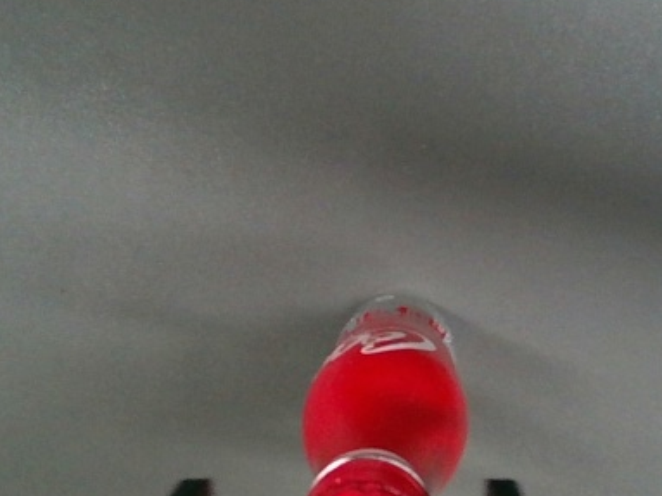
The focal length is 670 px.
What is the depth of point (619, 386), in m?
0.310
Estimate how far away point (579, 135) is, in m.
0.298
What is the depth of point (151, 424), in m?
0.322
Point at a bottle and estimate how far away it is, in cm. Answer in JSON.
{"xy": [386, 429], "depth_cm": 17.1}
